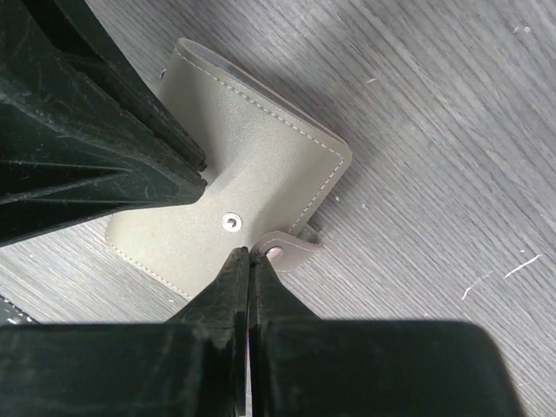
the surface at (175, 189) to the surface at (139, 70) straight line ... 2.3 in
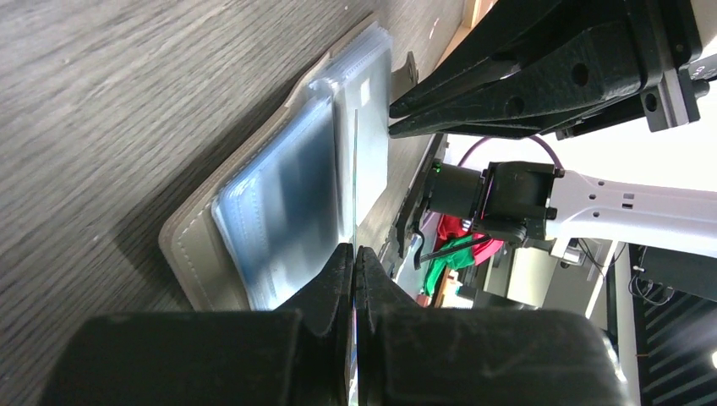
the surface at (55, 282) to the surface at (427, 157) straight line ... 16.2 in
